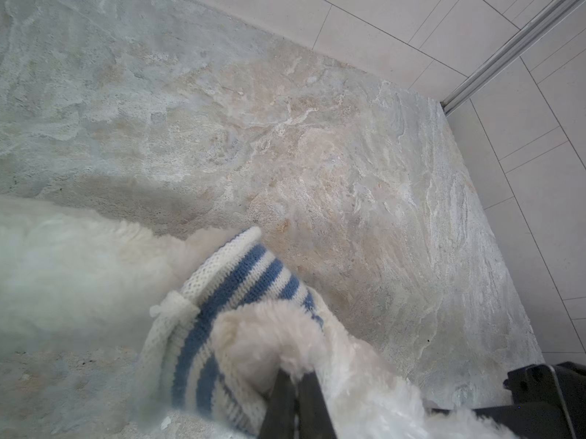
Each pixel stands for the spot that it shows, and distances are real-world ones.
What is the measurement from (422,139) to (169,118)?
1.818ft

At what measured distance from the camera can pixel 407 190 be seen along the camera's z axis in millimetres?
501

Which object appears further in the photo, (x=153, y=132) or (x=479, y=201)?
(x=479, y=201)

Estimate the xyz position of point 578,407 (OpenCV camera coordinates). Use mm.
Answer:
(147, 90, 118)

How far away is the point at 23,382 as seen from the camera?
189 millimetres

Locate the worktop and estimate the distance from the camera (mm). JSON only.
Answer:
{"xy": [299, 132], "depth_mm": 432}

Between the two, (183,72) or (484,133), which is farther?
(484,133)

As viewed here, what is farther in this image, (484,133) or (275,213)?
(484,133)

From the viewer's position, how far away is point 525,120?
0.601 metres

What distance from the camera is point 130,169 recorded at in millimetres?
290

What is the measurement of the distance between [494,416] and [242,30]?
58.4 cm

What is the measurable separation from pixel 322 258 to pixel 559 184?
59.0cm

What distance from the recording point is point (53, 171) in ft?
0.846

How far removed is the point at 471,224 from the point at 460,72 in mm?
403

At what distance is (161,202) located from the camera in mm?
290

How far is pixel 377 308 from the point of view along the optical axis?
1.177 ft

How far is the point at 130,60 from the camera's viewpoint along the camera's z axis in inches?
13.71

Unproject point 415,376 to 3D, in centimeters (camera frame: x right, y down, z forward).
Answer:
(17.7, 21.4, 34.0)
